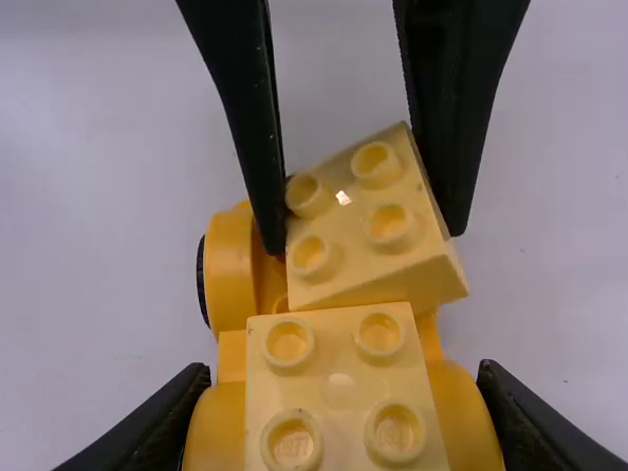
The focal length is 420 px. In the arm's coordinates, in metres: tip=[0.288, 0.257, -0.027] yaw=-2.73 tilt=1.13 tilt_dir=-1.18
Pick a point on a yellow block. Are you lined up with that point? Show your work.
Yellow block: at (213, 456)
Going straight down, the gripper lands at: (342, 386)
Error right in the image: about -0.022 m
Error up in the image: about -0.018 m
Image right, in the arm's axes = (cos(yaw), sin(yaw)) = (cos(-2.73), sin(-2.73)) = (-0.916, -0.400)
Image up, in the arm's axes = (-sin(yaw), cos(yaw)) = (0.400, -0.916)
Move = error right * image right + error up * image up = -0.022 * (-0.916, -0.400) + (-0.018) * (0.400, -0.916) = (0.013, 0.025) m
New position = tip + move = (0.288, 0.257) + (0.013, 0.025) = (0.301, 0.282) m
Length of the move = sqrt(0.013^2 + 0.025^2) = 0.028 m
Lined up (within 0.02 m)? 0.028 >= 0.02, so no
